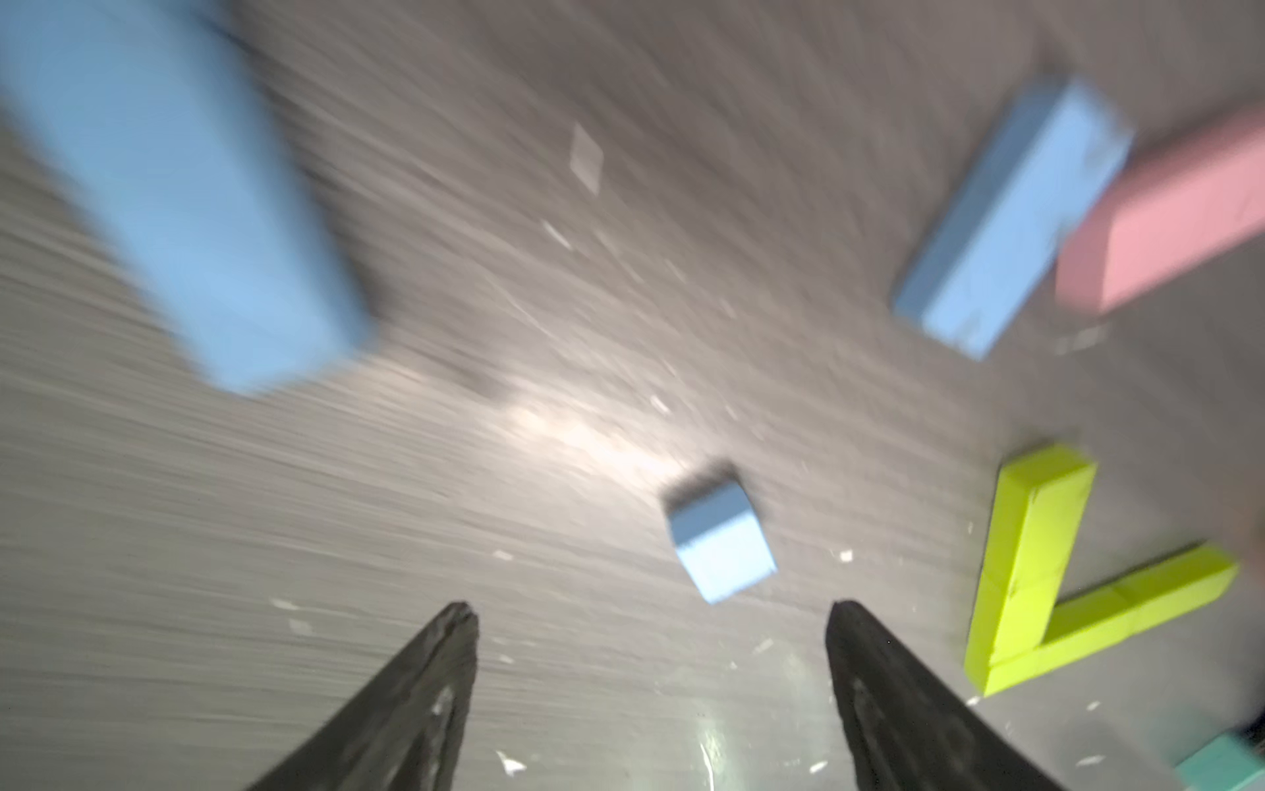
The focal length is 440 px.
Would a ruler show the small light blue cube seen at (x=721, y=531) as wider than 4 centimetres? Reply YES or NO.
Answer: NO
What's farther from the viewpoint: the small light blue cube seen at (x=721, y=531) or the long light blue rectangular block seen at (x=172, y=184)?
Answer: the small light blue cube
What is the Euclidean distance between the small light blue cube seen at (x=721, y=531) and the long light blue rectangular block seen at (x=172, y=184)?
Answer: 0.149 metres
